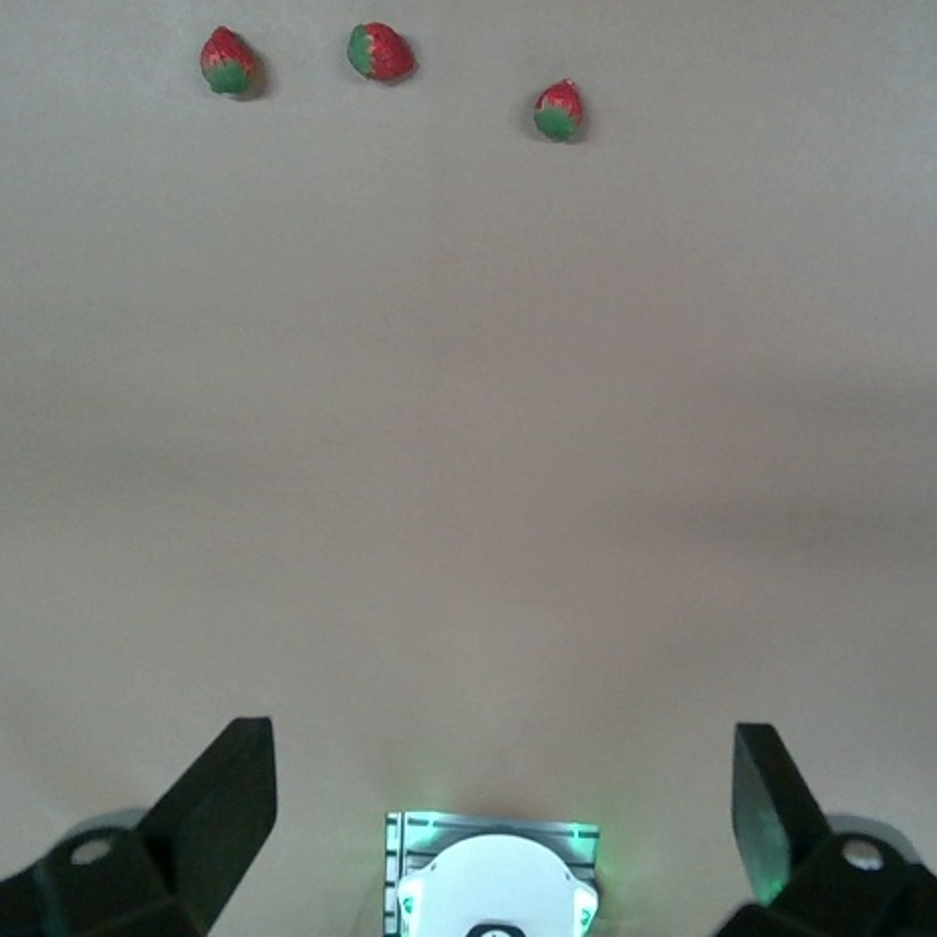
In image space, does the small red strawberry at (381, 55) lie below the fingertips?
No.
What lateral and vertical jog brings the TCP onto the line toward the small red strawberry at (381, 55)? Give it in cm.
9.7 cm left, 26.8 cm up.
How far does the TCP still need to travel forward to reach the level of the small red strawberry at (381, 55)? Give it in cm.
Around 34.6 cm.
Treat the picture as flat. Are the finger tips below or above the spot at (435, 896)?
Above.
